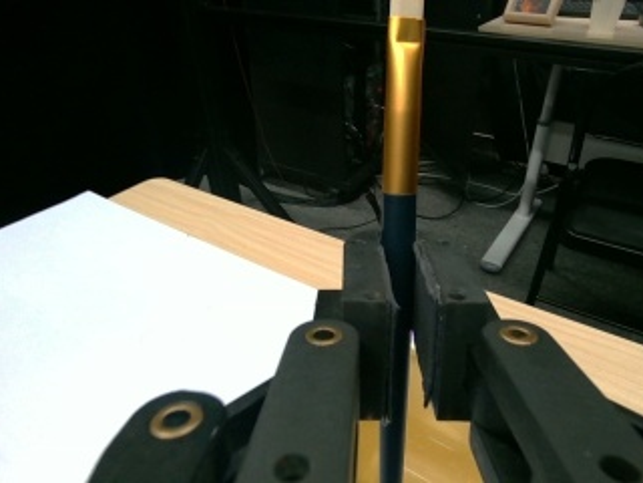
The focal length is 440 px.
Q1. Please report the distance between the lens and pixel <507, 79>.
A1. Close to 1.578 metres.

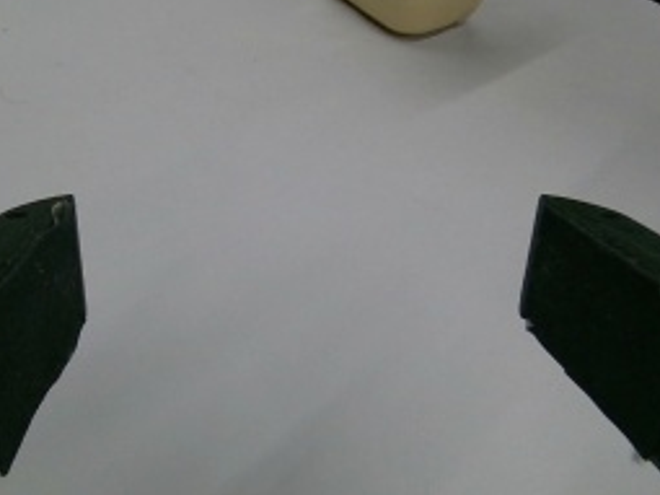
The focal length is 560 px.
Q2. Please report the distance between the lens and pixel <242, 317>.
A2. Close to 0.199 metres.

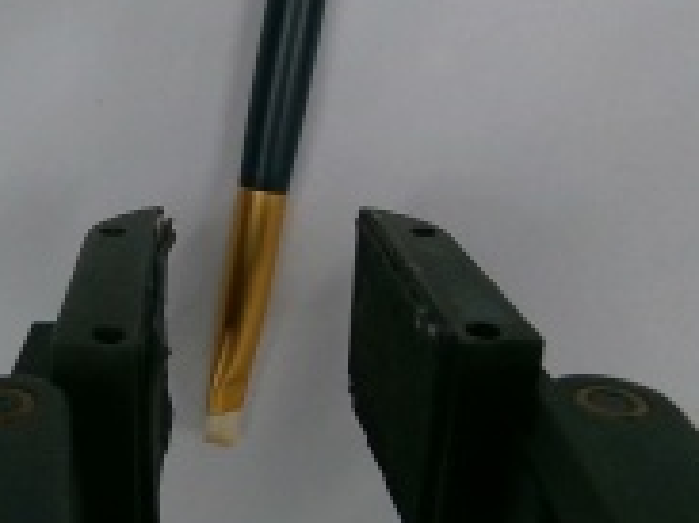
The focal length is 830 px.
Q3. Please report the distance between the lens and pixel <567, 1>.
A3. Close to 0.127 metres.

